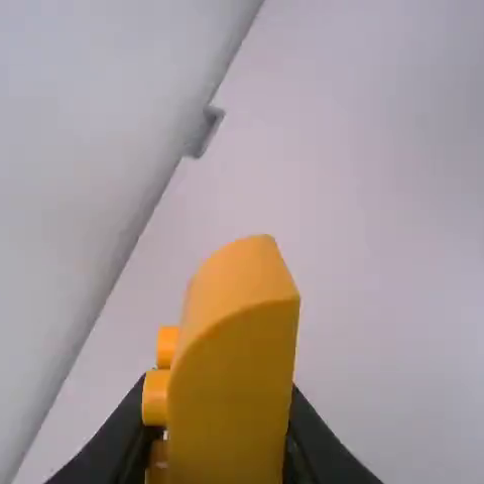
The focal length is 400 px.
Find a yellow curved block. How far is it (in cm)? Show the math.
Position in the image: (233, 365)
Endpoints: (174, 355), (292, 366)
Span in pixels = sqrt((292 - 174)^2 + (366 - 355)^2) = 119 px
Real span: about 1.8 cm
Depth = focal length * real span / span in pixels = 400 * 1.8 / 119 = 6.1 cm
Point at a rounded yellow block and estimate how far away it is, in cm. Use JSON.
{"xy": [156, 380], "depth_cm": 8.1}
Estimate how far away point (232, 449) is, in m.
0.062
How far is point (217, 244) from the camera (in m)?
0.412
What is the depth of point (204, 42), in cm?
46.4
